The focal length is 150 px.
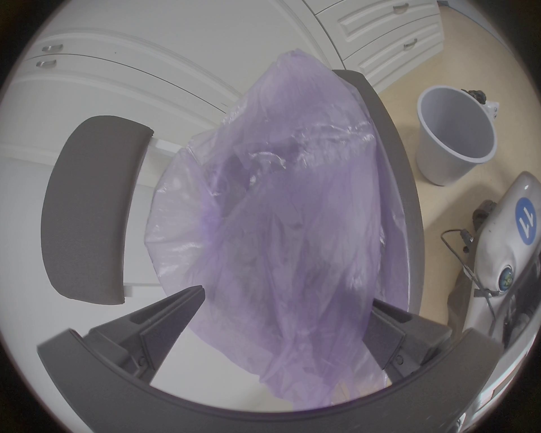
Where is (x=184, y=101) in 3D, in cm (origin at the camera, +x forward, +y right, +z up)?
(30.3, -23.7, 32.2)

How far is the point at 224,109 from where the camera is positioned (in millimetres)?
371

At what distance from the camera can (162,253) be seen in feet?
0.395

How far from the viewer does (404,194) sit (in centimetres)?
9.5

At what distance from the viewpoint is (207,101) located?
331 mm

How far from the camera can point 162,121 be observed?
321 mm

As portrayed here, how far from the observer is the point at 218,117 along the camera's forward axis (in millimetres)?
388

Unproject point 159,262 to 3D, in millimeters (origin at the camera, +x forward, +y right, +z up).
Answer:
(116, -107, -43)

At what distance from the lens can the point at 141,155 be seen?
23.7 centimetres

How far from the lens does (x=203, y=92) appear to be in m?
0.303

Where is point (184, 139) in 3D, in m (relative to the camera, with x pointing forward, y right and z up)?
(0.405, -0.281, 0.257)

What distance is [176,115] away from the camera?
326mm

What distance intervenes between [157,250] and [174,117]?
42.2 centimetres
